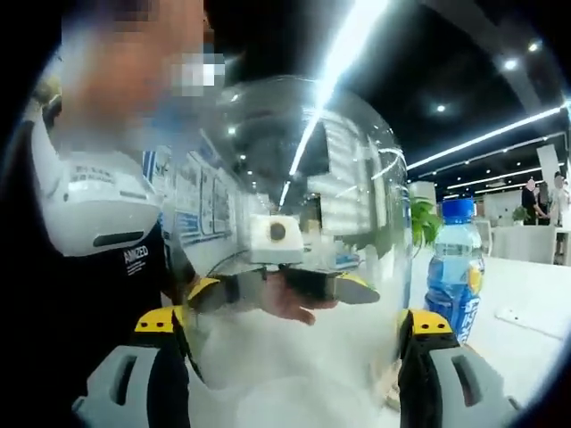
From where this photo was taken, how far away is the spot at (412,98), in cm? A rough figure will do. I'd say 200 cm.
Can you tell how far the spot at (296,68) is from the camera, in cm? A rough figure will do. 183 cm.
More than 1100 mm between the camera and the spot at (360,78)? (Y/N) Y.
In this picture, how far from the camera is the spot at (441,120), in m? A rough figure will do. 2.21 m or so.
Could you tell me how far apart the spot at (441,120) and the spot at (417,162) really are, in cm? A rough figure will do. Around 178 cm, point to point.
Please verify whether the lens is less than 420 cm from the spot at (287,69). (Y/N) Y.
